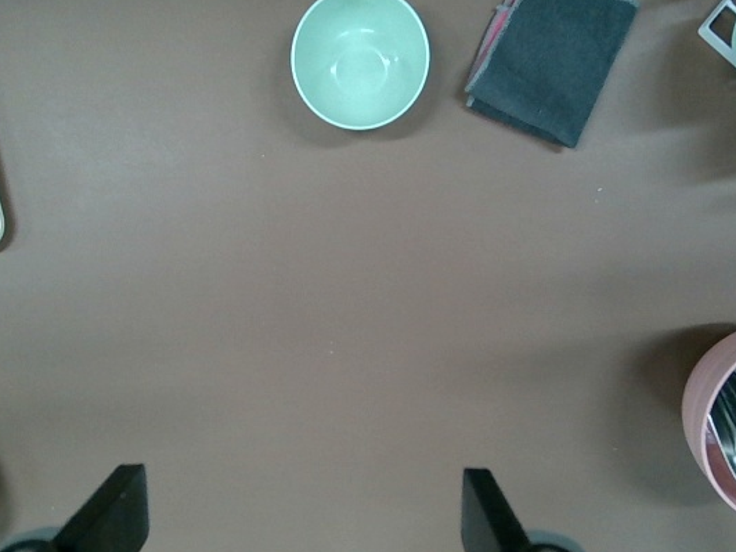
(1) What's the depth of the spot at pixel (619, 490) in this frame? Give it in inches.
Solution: 23.0 inches, roughly.
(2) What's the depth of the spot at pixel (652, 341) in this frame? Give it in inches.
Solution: 22.0 inches, roughly.
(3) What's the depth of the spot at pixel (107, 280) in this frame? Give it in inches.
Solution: 21.6 inches, roughly.
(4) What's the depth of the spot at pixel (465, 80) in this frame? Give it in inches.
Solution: 20.4 inches, roughly.
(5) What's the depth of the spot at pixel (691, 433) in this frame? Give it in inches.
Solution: 19.8 inches, roughly.
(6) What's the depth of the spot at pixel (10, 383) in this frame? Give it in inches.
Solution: 22.4 inches, roughly.
